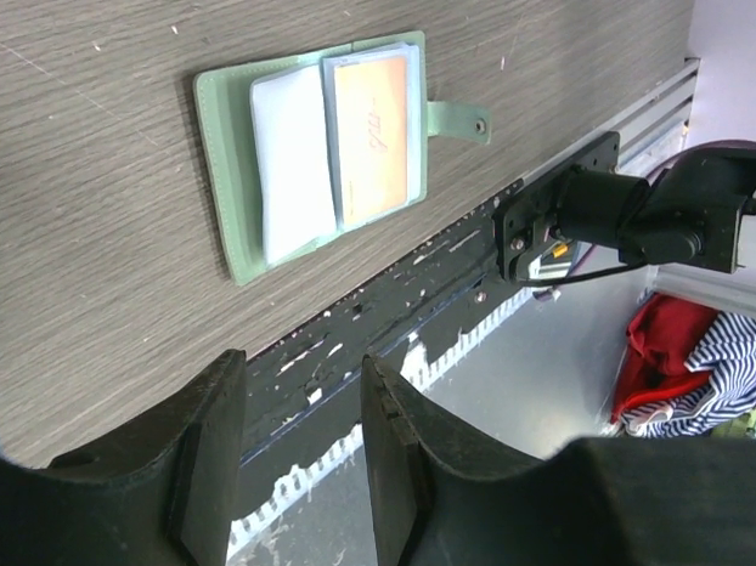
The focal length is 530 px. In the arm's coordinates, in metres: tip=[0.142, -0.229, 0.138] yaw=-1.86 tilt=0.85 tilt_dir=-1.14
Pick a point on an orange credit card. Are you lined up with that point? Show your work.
Orange credit card: pixel (368, 81)
Going straight down, the gripper lands at: (126, 261)
Gap right in the image ≈ 0.134 m
Gap up in the image ≈ 0.079 m
Image right, in the arm's axes = (cos(yaw), sin(yaw)) = (cos(-1.86), sin(-1.86)) = (-0.285, -0.958)
Image up, in the arm's axes = (-sin(yaw), cos(yaw)) = (0.958, -0.285)
Move = gap right * image right + gap up * image up = 0.134 * (-0.285, -0.958) + 0.079 * (0.958, -0.285) = (0.037, -0.151) m
Target = tip + move = (0.142, -0.229) + (0.037, -0.151) = (0.179, -0.380) m
Distance to move = sqrt(0.037^2 + (-0.151)^2) = 0.155 m
Lined up (within 0.02 m)? 0.155 >= 0.02, so no
